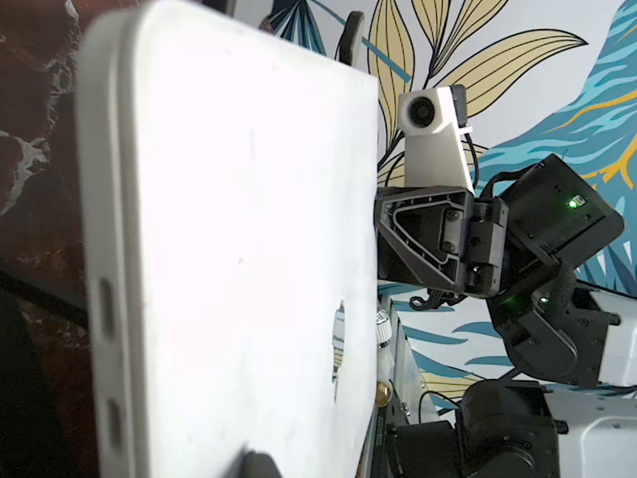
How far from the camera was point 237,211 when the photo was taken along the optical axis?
0.080 meters

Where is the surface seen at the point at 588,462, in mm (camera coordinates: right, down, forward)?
(210, 171, 484)

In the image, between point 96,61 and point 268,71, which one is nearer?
point 96,61

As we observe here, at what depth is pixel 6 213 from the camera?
0.169 m

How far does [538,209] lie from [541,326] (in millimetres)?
86

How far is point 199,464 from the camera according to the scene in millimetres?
71

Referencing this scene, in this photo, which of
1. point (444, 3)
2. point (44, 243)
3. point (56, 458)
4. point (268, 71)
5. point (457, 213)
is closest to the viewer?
point (268, 71)

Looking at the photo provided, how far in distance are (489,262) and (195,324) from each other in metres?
0.330

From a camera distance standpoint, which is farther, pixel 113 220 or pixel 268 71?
pixel 268 71

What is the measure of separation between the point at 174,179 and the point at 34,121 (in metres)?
0.186

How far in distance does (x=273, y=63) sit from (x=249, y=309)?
4.6 centimetres

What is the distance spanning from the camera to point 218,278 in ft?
0.241

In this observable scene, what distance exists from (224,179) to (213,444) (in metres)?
0.039

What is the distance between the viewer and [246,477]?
3.54 inches

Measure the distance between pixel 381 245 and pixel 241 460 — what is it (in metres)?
0.279

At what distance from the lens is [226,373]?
0.080m

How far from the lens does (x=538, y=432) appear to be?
0.482 m

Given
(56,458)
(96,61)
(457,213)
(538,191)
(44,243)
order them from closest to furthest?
(96,61)
(56,458)
(44,243)
(457,213)
(538,191)

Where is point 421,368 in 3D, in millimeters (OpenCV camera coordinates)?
(153, 196, 877)

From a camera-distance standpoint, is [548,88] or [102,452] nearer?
[102,452]

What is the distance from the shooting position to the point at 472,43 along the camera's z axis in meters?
0.715

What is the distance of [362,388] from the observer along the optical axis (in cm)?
27.2

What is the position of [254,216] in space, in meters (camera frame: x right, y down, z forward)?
(-0.012, -0.004, 0.088)
